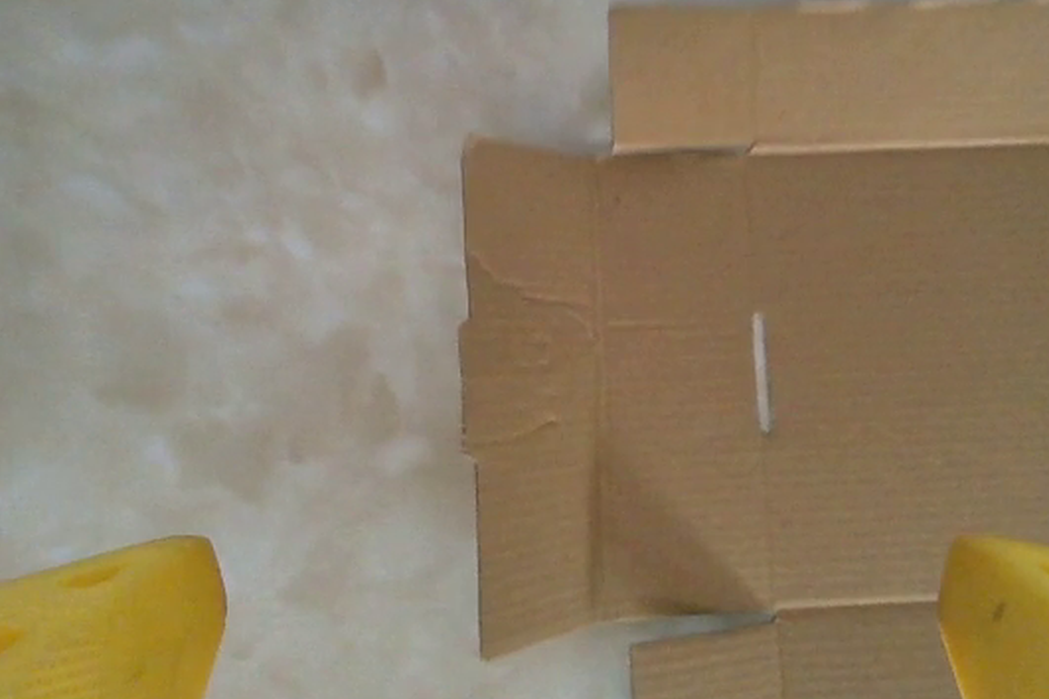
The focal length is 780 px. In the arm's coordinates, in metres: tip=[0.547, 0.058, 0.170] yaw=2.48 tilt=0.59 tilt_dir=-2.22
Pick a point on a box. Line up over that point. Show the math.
Box: pixel (860, 312)
Where the gripper would land: (581, 467)
Gap right in the picture ~ 0.093 m
Gap up in the picture ~ 0.048 m
Picture right, in the arm's axes = (cos(yaw), sin(yaw)) = (cos(2.48), sin(2.48)) = (-0.789, 0.614)
Picture up, in the arm's axes = (-sin(yaw), cos(yaw)) = (-0.614, -0.789)
Move = gap right * picture right + gap up * picture up = 0.093 * (-0.789, 0.614) + 0.048 * (-0.614, -0.789) = (-0.103, 0.019) m
New position = tip + move = (0.547, 0.058) + (-0.103, 0.019) = (0.444, 0.077) m
Length of the move = sqrt((-0.103)**2 + 0.019**2) = 0.105 m
Lined up to begin with (within 0.02 m)? 0.105 >= 0.02, so no
